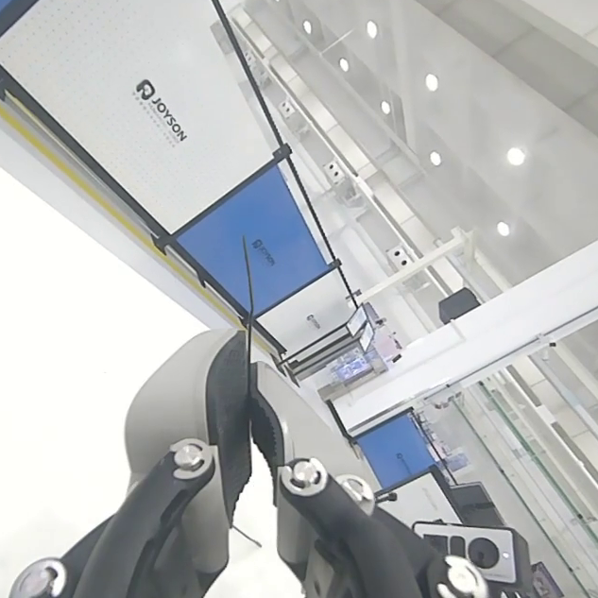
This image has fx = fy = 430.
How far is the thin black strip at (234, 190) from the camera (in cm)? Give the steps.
Actual size ≈ 83.6 cm
Opposite edges: (176, 237), (289, 148)
Size in the image = √((289 - 176)² + (237 - 148)²) = 144 px
Depth = focal length × actual size / size in the image = 430 × 83.6 / 144 = 249.6 cm
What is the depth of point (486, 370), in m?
3.146
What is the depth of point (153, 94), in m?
1.899
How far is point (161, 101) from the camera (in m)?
1.933
